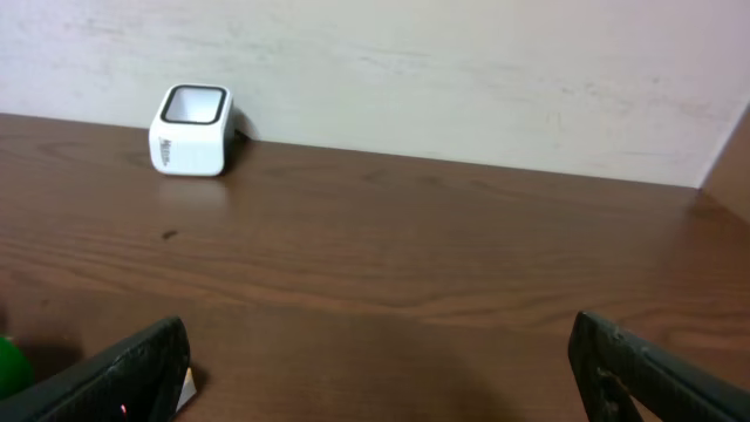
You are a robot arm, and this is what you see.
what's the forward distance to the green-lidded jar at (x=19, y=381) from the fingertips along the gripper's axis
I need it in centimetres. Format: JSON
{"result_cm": 8.0}
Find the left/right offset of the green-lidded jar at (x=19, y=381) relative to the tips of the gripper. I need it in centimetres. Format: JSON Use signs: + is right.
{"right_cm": -19.8}
